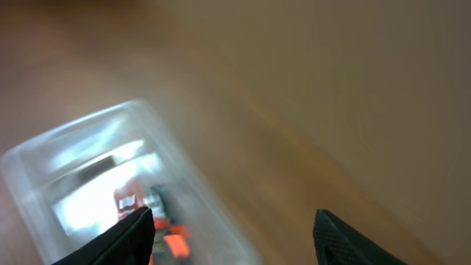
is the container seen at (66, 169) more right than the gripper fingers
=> no
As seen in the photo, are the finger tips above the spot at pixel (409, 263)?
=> yes
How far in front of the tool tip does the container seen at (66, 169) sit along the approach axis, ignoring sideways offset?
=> approximately 26.6cm
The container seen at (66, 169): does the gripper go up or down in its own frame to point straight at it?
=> down
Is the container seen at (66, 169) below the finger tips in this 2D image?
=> no
